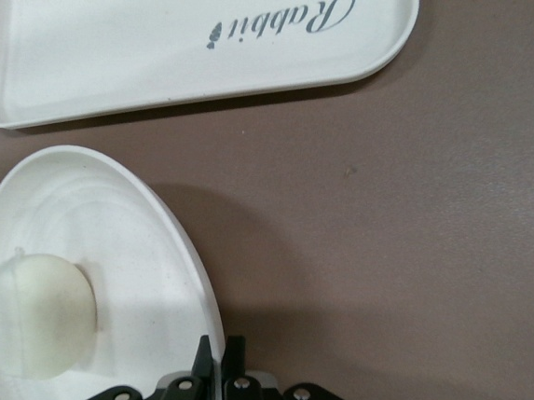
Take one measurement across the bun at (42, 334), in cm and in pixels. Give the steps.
Real size ≈ 6.7 cm
Endpoints: (42, 254), (42, 379)
Size in the image = 379 − 254 = 125 px
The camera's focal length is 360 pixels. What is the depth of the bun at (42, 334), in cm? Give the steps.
Depth = focal length × real size / size in the image = 360 × 6.7 / 125 = 19.3 cm
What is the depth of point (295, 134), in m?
0.192
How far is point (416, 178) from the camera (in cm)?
16.9
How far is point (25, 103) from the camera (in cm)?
26.1
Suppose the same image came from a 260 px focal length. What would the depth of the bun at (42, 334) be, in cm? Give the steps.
Depth = focal length × real size / size in the image = 260 × 6.7 / 125 = 13.9 cm
